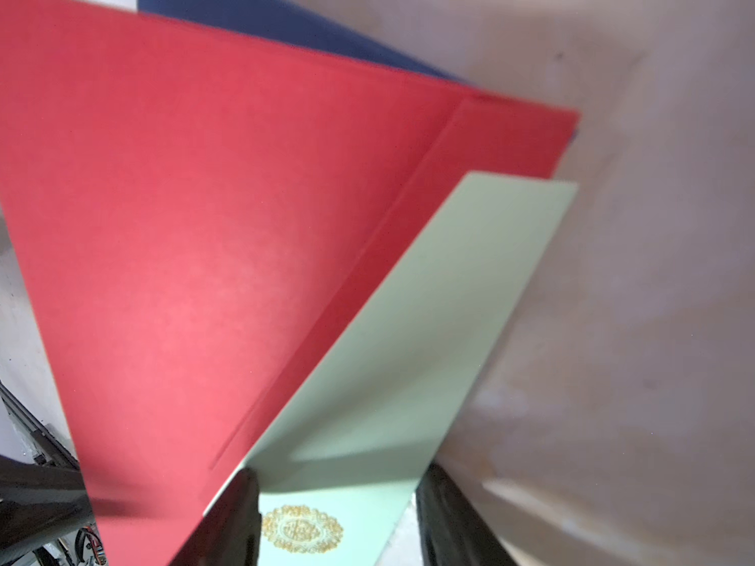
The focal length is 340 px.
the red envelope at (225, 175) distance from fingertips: 8.1 centimetres.
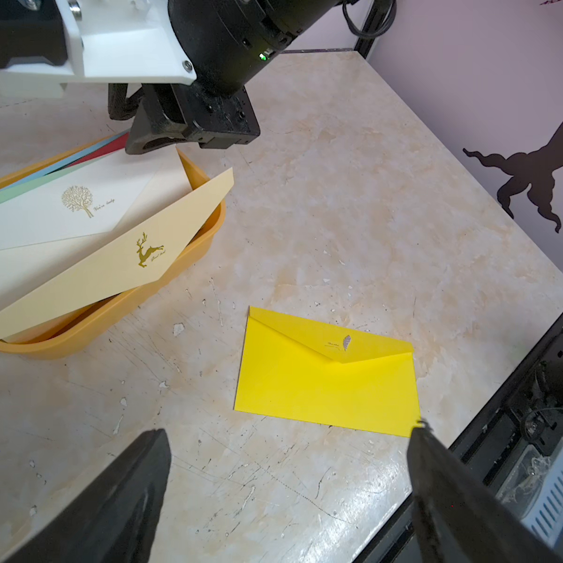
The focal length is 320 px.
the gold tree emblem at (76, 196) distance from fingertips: 28.0 centimetres.
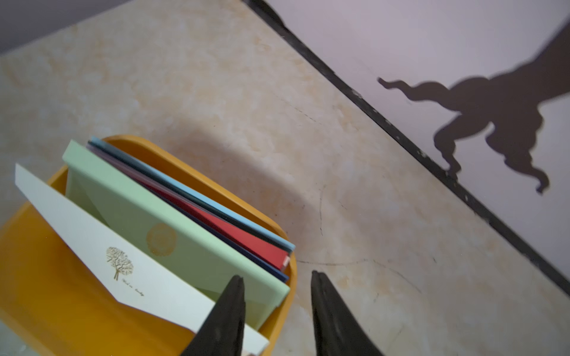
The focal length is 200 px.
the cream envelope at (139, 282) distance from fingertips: 11.6 centimetres.
